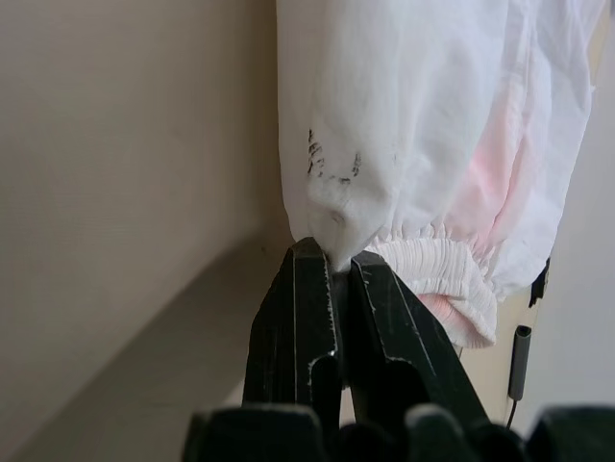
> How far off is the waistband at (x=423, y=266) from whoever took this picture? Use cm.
11.4 cm.
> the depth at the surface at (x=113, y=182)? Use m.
0.068 m.
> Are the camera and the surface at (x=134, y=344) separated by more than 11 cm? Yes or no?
No.
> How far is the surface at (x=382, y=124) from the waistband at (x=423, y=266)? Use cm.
5.9 cm.
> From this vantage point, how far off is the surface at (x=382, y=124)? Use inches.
2.7 in.
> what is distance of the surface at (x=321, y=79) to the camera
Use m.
0.065 m.
